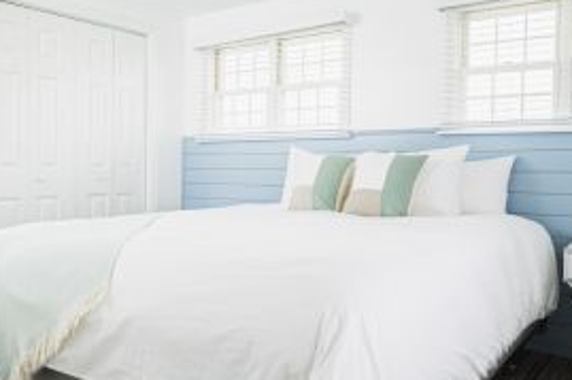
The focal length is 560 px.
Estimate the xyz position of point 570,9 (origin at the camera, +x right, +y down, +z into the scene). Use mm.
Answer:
(1592, -1008, 2901)

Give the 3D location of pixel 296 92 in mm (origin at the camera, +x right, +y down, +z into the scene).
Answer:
(105, -749, 4250)

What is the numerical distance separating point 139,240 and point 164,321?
1.40 feet

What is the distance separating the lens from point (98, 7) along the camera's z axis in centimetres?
440

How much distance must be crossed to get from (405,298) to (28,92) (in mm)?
3436

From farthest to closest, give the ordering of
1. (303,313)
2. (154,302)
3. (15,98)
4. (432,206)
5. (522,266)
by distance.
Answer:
(15,98)
(432,206)
(522,266)
(154,302)
(303,313)

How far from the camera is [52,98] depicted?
4.20 metres

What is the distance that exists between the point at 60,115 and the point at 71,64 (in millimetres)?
386

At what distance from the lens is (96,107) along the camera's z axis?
14.7 feet

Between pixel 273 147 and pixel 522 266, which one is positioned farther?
pixel 273 147

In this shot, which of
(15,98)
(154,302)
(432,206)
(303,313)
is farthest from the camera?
(15,98)

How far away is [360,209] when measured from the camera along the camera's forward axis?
2917mm

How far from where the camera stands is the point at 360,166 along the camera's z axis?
3145 millimetres

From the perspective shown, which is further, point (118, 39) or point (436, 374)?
point (118, 39)

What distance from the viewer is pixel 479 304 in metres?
1.83

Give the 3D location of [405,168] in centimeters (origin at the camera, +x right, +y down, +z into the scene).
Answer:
(65, -12, 293)

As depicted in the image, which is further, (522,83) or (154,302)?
(522,83)

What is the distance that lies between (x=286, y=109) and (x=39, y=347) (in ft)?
9.05

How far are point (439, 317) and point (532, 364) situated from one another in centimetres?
157

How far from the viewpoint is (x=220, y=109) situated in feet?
15.7

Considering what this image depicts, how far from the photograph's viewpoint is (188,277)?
5.61ft

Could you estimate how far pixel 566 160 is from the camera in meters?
2.88

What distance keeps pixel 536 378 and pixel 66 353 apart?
2.08 metres
